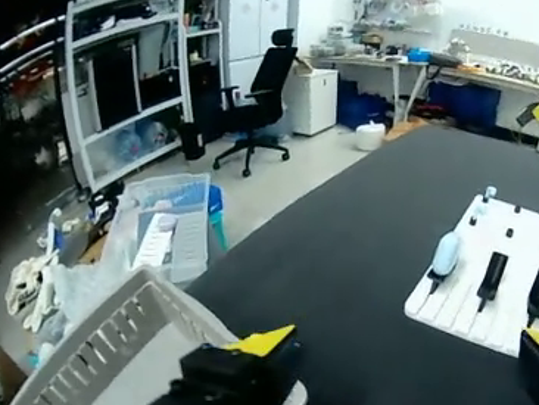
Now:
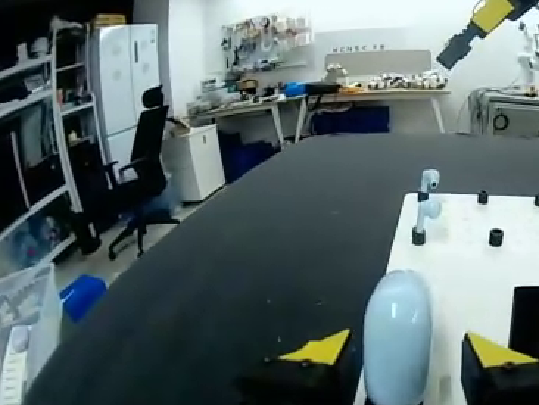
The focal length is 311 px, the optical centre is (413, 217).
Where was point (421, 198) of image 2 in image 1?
[484, 200]
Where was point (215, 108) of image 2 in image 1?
[339, 55]
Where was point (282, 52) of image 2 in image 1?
[410, 16]
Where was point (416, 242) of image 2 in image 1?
[470, 223]
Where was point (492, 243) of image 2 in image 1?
[507, 235]
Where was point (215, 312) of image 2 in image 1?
[366, 230]
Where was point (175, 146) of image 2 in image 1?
[296, 83]
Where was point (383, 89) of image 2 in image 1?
[499, 74]
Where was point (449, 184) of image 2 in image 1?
[505, 194]
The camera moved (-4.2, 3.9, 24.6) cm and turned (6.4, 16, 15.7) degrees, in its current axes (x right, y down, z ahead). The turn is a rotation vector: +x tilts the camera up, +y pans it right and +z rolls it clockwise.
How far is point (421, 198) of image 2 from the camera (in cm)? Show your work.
Match in image 1: (484, 200)
Lens distortion: small
Without the rotation = (484, 200) rotated by (-6.4, -16, -15.7) degrees = (395, 228)
Shift in y = 228 − 198 = 30 px
Pixels from centre = 228 − 217 = 11 px
Depth = (focal length × move down − pixels from centre × move ahead) ÷ shift = (311 × 3.9 − 11 × 24.6) ÷ 30 = (1212.9 − 270.6) ÷ 30 = 942.3 ÷ 30 = 31.4 cm
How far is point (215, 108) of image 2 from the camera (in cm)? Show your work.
Match in image 1: (339, 55)
Lens distortion: too large to triangulate
Estimated depth ≈ 252.2 cm
